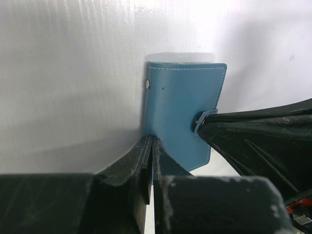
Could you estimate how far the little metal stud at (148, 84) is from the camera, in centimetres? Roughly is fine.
Depth: 14 cm.
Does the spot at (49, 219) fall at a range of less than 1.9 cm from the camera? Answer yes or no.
no
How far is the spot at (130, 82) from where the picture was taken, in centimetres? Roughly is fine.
I'd say 14 cm.
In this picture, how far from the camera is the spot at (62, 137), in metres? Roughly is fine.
It's about 0.12 m away.
